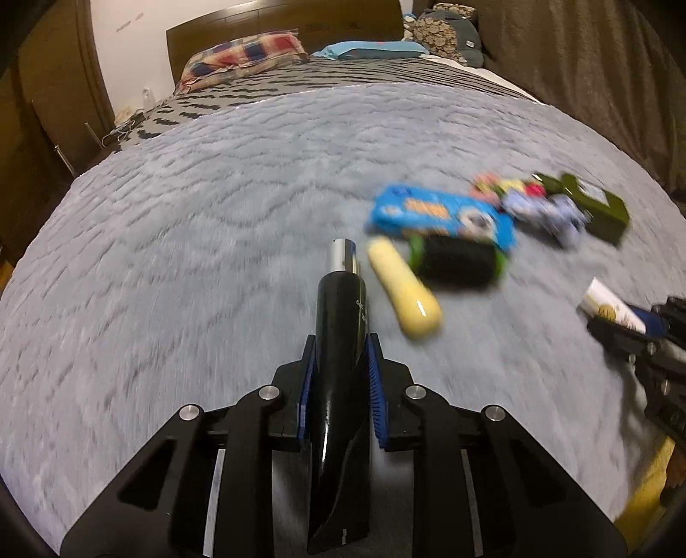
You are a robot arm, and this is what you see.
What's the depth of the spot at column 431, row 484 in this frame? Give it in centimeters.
approx. 4.3 centimetres
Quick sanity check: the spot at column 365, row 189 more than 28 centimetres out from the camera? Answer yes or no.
no
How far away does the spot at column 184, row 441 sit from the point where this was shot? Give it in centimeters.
approx. 5.1 centimetres
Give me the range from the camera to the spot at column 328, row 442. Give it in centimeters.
approx. 7.8 centimetres
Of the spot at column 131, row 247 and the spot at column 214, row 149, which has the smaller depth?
the spot at column 131, row 247
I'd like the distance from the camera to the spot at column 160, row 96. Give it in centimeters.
approx. 108.2 centimetres
